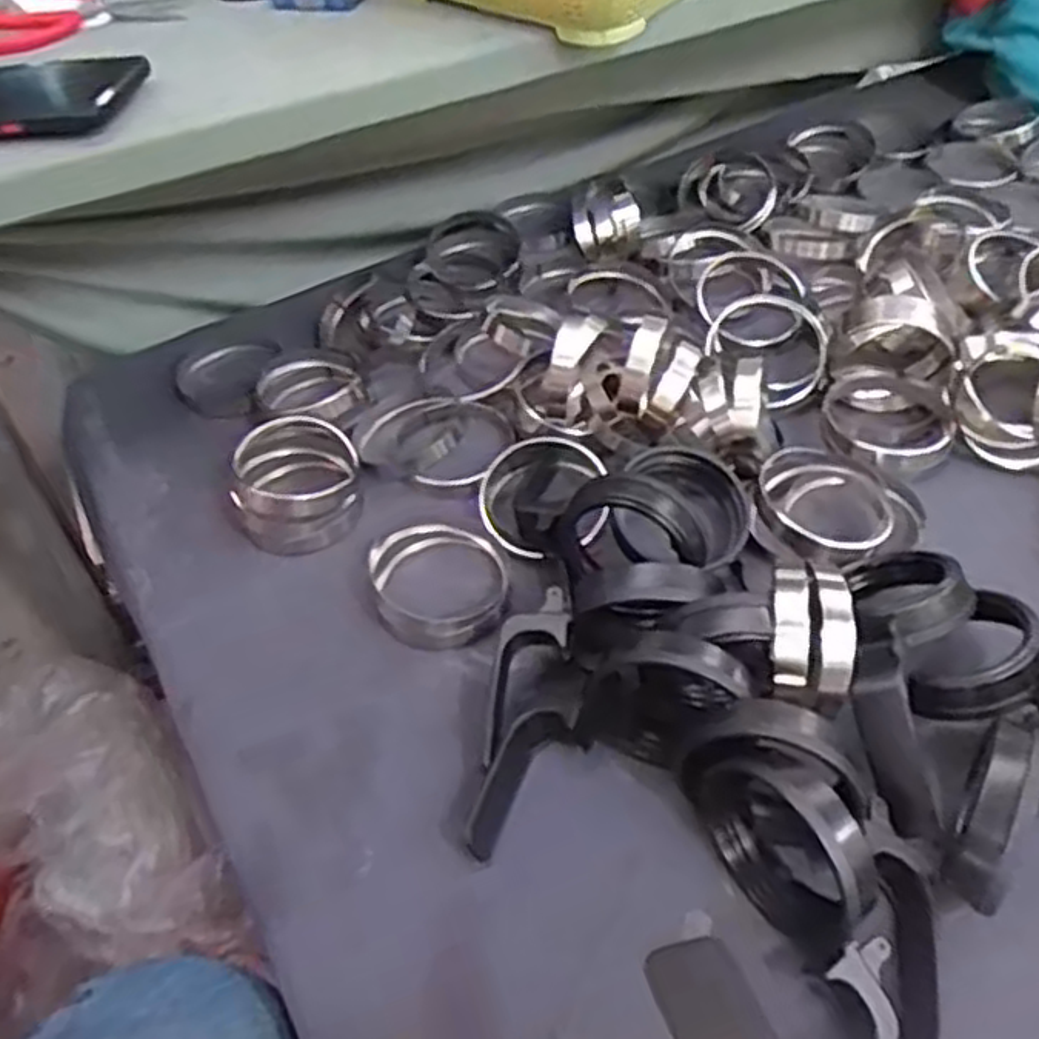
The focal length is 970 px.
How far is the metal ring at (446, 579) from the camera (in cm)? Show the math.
Edges: (368, 587), (510, 587)
True size ≈ 7.4 cm
Size in the image = 510 − 368 = 142 px
Distance = focal length × true size ÷ size in the image = 970 × 7.4 ÷ 142 = 50.5 cm
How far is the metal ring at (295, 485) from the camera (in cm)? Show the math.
Edges: (295, 415), (295, 556)
True size ≈ 8.1 cm
Size in the image = 556 − 415 = 141 px
Distance = focal length × true size ÷ size in the image = 970 × 8.1 ÷ 141 = 55.7 cm
